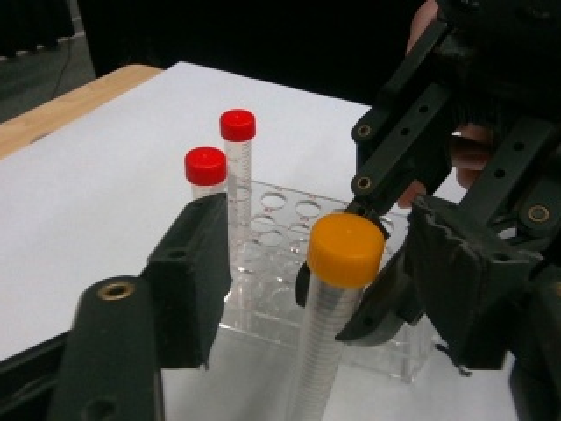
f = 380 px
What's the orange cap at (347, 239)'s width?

20 millimeters

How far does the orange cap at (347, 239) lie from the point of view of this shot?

103 millimeters

